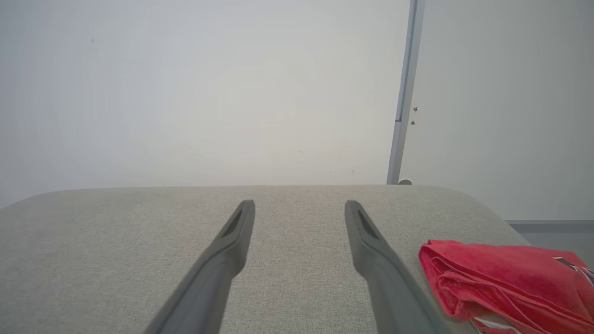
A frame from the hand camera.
Operator: I need to know which of the spot at pixel (193, 253) and the spot at pixel (51, 184) is farther from the camera.
Robot: The spot at pixel (51, 184)
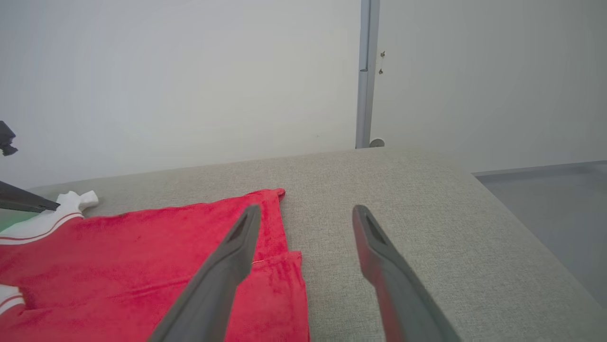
Operator: I need to know which of the spot at pixel (246, 186) and the spot at pixel (565, 152) is farther from the camera.
Robot: The spot at pixel (565, 152)
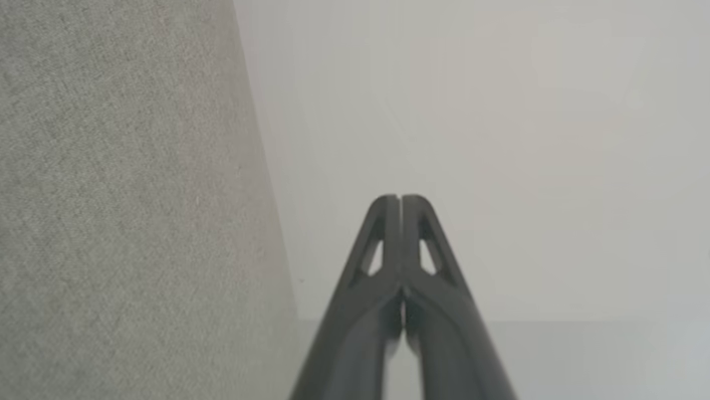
Operator: I need to know which of the spot at pixel (75, 284) and the spot at pixel (192, 73) is farther from the camera.
Robot: The spot at pixel (192, 73)
